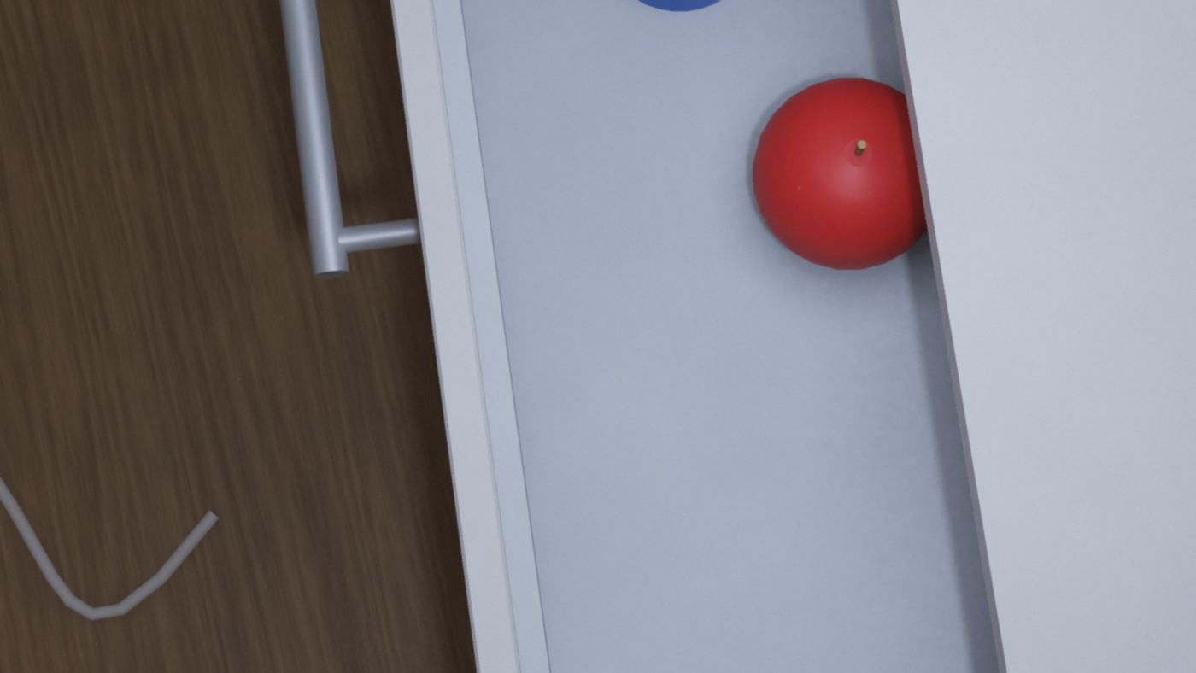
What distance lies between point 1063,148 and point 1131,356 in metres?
0.062

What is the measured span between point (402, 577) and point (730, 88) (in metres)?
0.370

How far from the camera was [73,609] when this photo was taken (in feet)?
3.660

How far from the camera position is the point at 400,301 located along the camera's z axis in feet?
3.753

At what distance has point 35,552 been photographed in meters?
1.119

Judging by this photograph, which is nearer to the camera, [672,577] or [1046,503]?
[1046,503]

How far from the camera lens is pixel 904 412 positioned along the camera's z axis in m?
0.814

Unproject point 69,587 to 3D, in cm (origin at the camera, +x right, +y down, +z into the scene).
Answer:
(-23.2, 11.0, 112.2)

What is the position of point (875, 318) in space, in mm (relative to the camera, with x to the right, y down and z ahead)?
(89, -6, 819)

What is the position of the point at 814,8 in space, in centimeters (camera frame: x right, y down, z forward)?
(7.1, -10.7, 83.6)

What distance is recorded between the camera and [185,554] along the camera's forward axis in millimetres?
1120

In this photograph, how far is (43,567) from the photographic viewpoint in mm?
1118

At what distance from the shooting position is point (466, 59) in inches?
30.00

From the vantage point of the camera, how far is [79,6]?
3.825ft

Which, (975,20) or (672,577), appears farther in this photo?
(672,577)

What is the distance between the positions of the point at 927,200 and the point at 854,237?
5.1 cm

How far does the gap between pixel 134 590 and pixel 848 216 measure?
0.467 metres

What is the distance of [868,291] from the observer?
32.30 inches

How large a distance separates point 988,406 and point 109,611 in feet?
1.715

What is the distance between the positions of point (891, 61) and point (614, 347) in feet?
0.429
